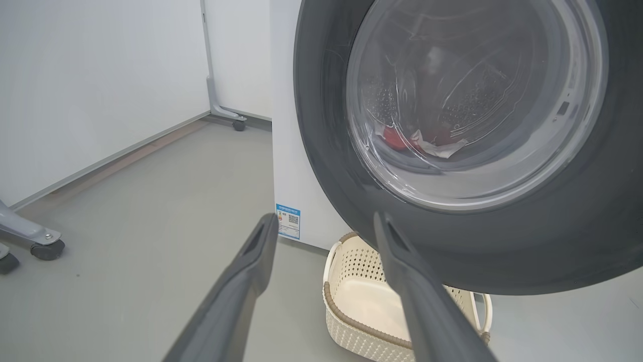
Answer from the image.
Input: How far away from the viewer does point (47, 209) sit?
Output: Somewhere near 57.0 cm.
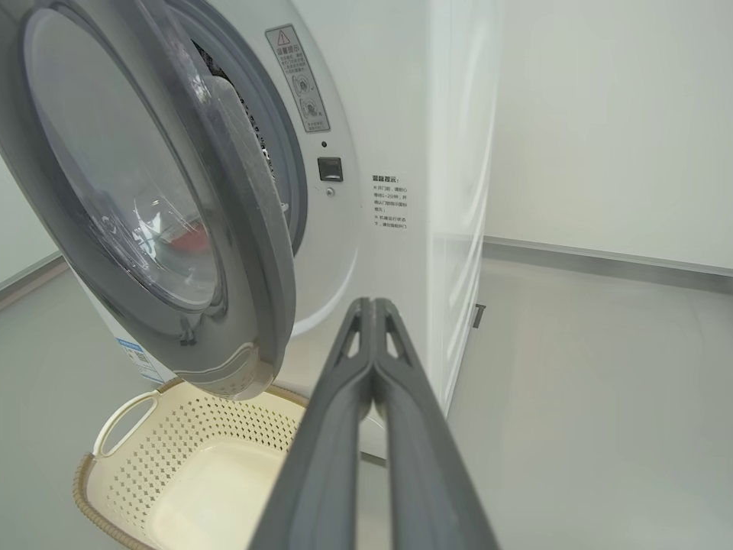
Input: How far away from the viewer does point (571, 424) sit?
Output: Somewhere near 60.6 cm.
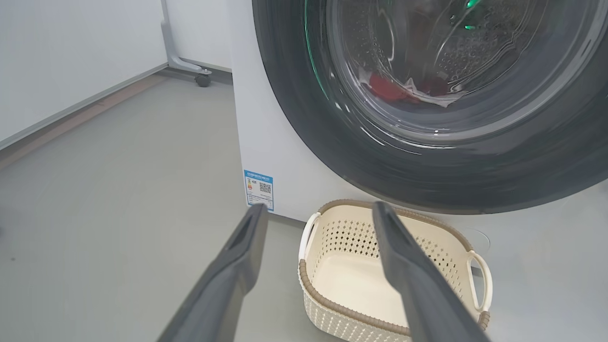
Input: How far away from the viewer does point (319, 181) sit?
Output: Somewhere near 53.9 cm.
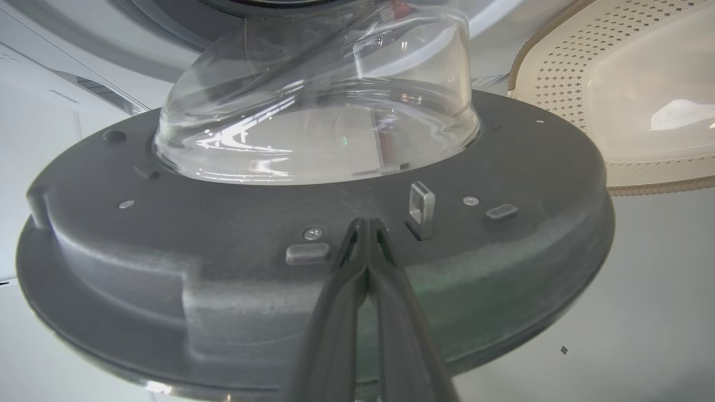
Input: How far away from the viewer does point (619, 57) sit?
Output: Somewhere near 35.6 cm.
